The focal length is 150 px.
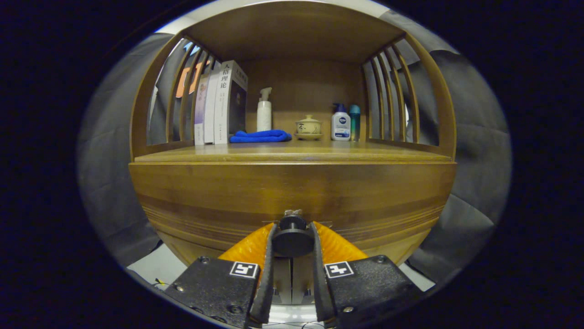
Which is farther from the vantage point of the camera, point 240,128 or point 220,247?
point 240,128

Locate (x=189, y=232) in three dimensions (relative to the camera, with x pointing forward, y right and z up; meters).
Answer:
(0.147, -0.155, -0.109)

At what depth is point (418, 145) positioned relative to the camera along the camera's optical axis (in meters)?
0.223

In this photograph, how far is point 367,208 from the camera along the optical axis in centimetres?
14.3

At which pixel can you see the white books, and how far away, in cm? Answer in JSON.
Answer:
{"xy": [223, 105], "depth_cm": 29.2}

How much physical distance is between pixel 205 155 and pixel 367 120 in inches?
19.55

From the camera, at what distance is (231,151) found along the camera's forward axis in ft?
0.522

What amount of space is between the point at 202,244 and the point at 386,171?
0.265 m

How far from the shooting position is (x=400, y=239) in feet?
0.523

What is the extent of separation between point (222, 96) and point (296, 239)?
36.6 centimetres

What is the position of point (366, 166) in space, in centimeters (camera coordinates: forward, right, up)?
(13.2, 6.8, 0.0)

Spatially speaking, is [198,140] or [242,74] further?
[242,74]

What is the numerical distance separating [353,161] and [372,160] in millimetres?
21

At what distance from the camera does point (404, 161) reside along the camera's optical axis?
0.439 ft

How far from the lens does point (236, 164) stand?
0.424 feet

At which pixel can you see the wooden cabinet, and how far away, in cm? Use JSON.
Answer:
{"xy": [292, 192], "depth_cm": 13.6}

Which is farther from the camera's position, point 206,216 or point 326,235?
point 206,216

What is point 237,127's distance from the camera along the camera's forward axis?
378 mm

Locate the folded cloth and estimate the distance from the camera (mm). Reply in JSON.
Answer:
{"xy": [260, 136], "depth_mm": 329}

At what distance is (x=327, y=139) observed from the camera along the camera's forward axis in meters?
0.467
